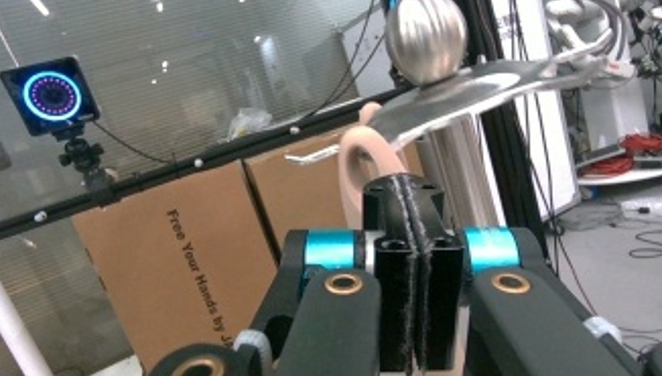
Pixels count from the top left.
Question: Tell me how far into the scene the spot at pixel column 630, row 169 sits, measured from the camera.
Answer: approx. 8.0ft

Question: please estimate depth for the spot at pixel column 193, row 135
Answer: approx. 8.1ft

Question: distance camera the spot at pixel column 70, row 29
Answer: approx. 7.3ft

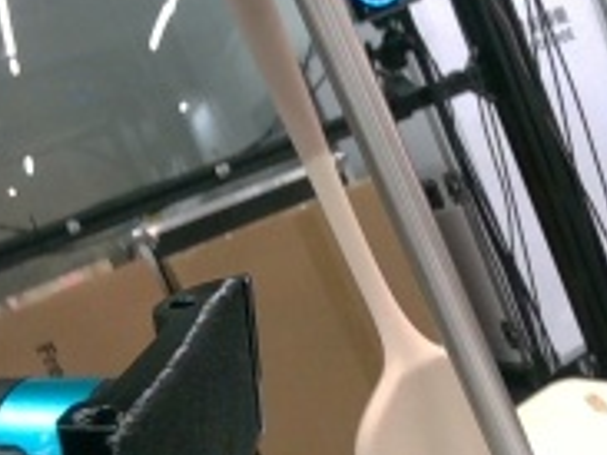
Question: Tell me how far into the scene the spot at pixel column 147, row 124 sits, measured from the camera.
Answer: approx. 9.0ft

Question: please estimate depth for the spot at pixel column 243, row 157
Answer: approx. 4.2ft

Question: distance camera the spot at pixel column 330, row 14
Answer: approx. 1.0ft

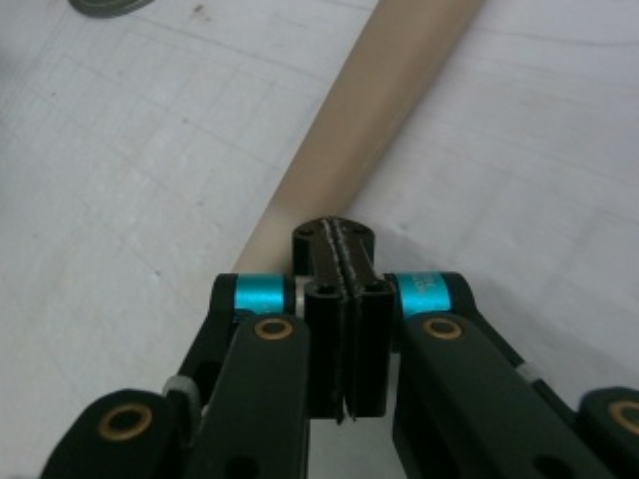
Question: Tell me how far into the scene the spot at pixel column 253, row 38 sits, measured from the camera.
Answer: approx. 0.5ft

Question: please estimate depth for the spot at pixel column 194, row 307
Answer: approx. 0.4ft

Question: distance camera the spot at pixel column 352, row 103
Answer: approx. 0.3ft

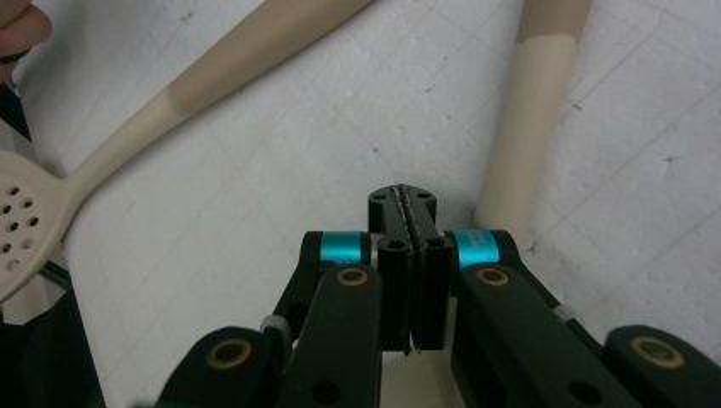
Question: Tell me how far into the scene the spot at pixel column 298, row 153 sits, measured from the camera.
Answer: approx. 0.5ft

Question: please estimate depth for the spot at pixel column 118, row 138
Answer: approx. 0.6ft

Question: distance camera the spot at pixel column 425, row 147
Answer: approx. 0.4ft

